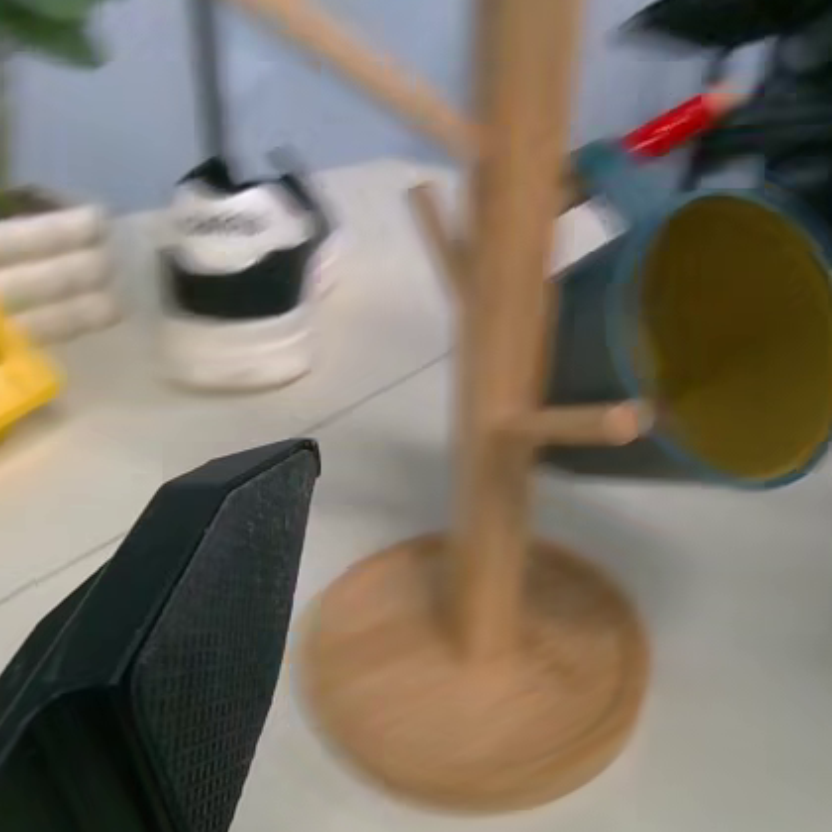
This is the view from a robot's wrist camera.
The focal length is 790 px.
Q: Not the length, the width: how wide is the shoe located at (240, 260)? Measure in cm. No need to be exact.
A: Around 8 centimetres
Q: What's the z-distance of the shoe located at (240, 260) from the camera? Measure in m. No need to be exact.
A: Around 0.42 metres
